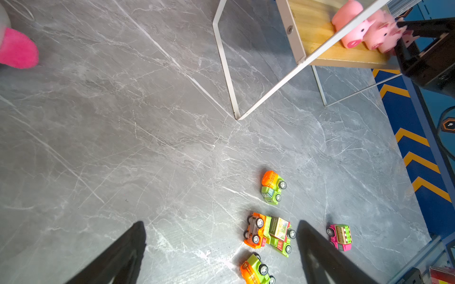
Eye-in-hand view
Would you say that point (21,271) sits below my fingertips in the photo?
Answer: Yes.
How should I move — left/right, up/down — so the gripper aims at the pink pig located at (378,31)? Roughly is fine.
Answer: Right: 22 cm, up: 11 cm.
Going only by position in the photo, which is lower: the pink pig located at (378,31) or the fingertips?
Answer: The fingertips.
